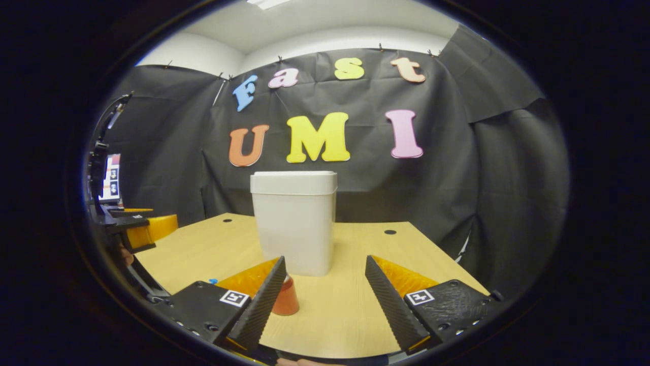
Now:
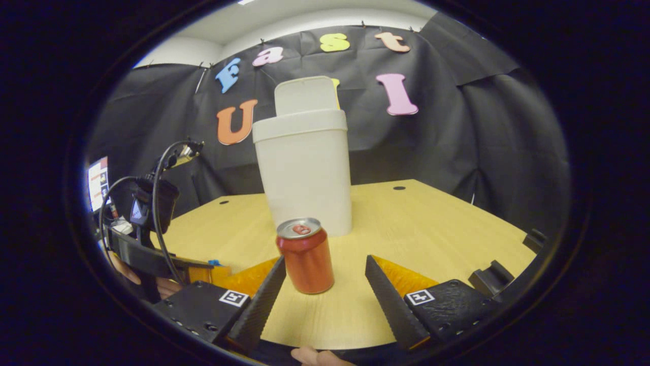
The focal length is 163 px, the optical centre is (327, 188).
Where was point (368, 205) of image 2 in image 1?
[352, 249]
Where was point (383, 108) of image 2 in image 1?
[387, 149]
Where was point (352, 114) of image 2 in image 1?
[356, 154]
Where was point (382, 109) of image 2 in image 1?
[386, 150]
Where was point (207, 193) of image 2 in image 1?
[213, 207]
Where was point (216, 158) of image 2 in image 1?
[225, 176]
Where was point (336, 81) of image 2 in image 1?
[345, 116]
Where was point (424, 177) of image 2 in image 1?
[419, 221]
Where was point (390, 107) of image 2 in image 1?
[395, 148]
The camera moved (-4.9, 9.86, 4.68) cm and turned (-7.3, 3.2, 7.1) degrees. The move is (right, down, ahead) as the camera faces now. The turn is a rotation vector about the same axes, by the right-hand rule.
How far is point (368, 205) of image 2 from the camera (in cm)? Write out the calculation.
In image 1: (352, 249)
Lens distortion: too large to triangulate
Estimated depth ≈ 50.5 cm
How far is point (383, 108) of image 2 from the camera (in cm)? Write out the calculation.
In image 1: (387, 149)
Lens distortion: too large to triangulate
Estimated depth ≈ 66.0 cm
